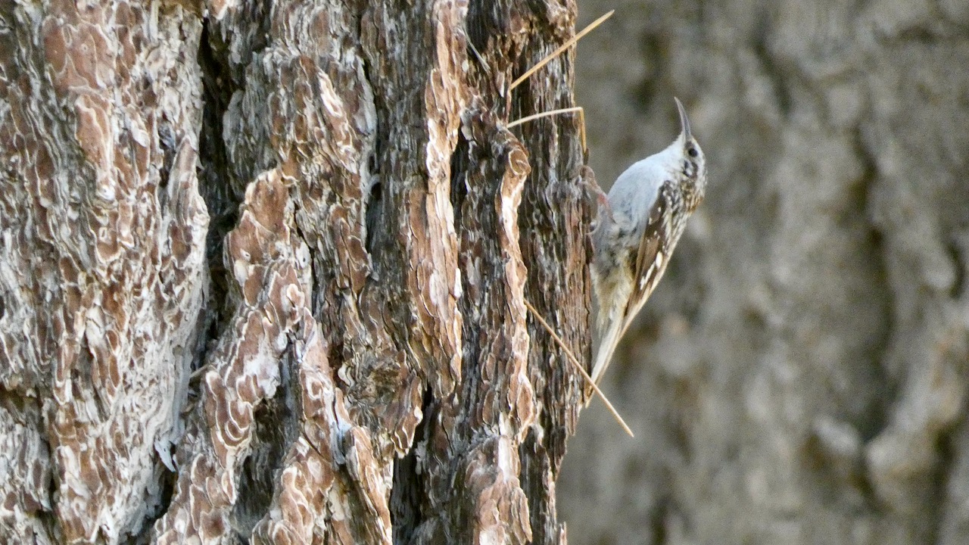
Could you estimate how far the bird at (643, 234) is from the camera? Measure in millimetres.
I'd say 604mm.
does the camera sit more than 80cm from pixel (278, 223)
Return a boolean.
false
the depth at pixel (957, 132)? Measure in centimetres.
Estimated at 58.8cm.
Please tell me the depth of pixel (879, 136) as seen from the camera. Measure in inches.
I'd estimate 23.3in.
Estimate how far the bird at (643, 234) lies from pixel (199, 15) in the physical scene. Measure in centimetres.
Approximately 26.6cm.
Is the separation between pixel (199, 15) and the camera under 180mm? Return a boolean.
false
